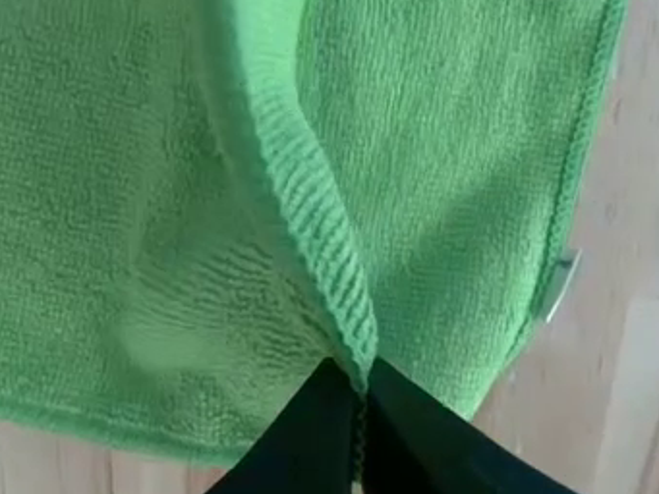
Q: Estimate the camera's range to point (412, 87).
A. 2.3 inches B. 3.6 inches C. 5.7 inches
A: C. 5.7 inches
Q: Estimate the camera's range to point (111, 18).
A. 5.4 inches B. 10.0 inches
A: A. 5.4 inches
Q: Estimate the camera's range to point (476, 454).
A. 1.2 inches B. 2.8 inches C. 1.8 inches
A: B. 2.8 inches
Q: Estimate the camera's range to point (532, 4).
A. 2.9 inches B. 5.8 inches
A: B. 5.8 inches
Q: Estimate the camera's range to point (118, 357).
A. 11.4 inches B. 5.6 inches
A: B. 5.6 inches
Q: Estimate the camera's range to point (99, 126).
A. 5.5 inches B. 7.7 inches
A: A. 5.5 inches
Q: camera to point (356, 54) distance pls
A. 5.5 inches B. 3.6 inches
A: A. 5.5 inches
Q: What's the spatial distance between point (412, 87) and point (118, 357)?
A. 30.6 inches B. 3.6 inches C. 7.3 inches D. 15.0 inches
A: B. 3.6 inches
